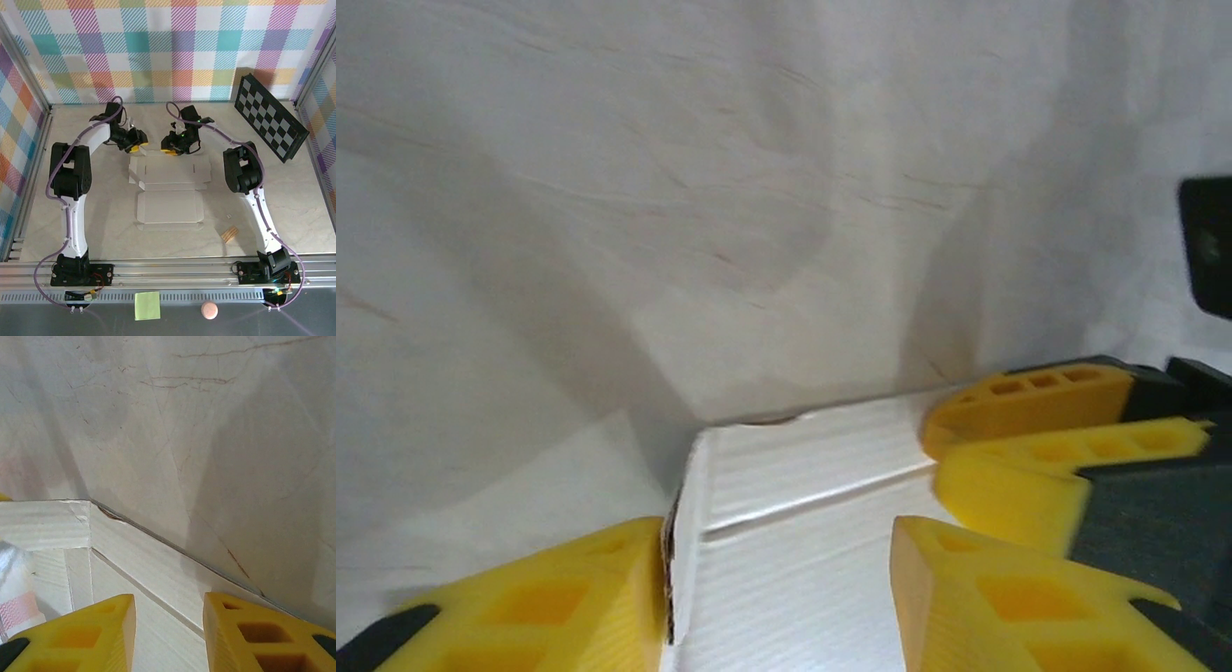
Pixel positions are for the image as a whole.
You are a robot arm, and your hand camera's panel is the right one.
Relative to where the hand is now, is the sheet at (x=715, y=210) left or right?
Left.
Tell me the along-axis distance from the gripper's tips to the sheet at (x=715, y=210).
1.8 inches.
